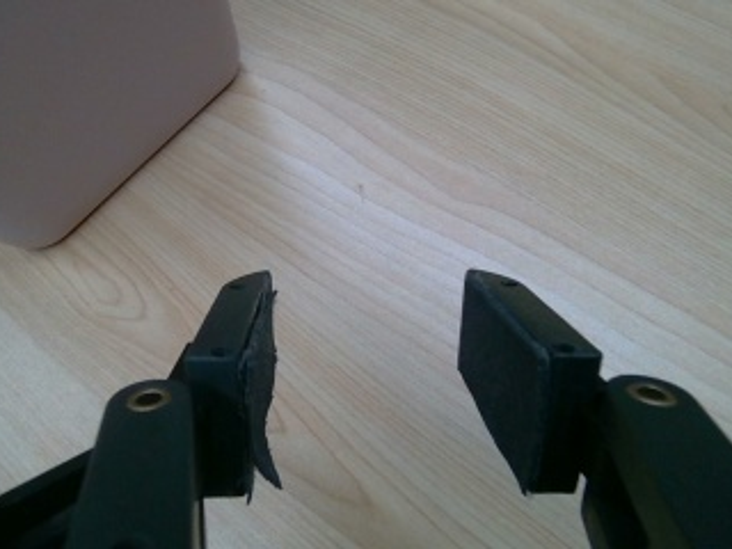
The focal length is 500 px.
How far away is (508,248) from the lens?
21.3 cm

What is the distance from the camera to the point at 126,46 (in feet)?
0.604

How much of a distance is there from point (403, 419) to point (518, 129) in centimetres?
14.3

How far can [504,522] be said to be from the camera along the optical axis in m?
0.173

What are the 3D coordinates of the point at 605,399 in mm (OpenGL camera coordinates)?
(33, -17, -72)

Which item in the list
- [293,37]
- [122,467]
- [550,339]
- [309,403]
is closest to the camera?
[122,467]

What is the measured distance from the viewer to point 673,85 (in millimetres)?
246

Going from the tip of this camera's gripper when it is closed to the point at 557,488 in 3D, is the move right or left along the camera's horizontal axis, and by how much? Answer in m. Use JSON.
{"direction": "right", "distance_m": 0.030}

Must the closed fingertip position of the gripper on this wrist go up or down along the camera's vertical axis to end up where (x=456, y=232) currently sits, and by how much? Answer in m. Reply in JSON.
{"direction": "up", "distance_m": 0.025}

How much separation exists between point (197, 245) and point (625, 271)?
0.587ft

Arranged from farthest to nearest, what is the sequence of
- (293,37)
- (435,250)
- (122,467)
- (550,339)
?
(293,37), (435,250), (550,339), (122,467)

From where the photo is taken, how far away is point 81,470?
0.208 ft

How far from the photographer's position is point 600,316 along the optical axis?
0.202m

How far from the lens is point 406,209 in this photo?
0.220 meters

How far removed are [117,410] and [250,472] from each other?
2.3 centimetres

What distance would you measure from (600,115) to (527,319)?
0.193 m

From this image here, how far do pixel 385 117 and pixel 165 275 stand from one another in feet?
0.412

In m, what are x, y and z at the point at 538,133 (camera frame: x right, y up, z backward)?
(0.079, 0.065, -0.235)

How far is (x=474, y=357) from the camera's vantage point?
10.1 centimetres

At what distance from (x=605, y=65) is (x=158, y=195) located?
0.224 meters

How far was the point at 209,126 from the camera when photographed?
23.8 cm

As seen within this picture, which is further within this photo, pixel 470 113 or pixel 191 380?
pixel 470 113

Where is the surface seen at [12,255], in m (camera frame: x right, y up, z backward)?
(-0.160, 0.009, -0.213)

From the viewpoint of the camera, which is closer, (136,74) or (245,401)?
(245,401)

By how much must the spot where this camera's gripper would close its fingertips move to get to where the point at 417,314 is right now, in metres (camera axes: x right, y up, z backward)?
(0.021, -0.010, -0.089)

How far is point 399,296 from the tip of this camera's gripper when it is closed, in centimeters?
9.3

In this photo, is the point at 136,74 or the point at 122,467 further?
the point at 136,74
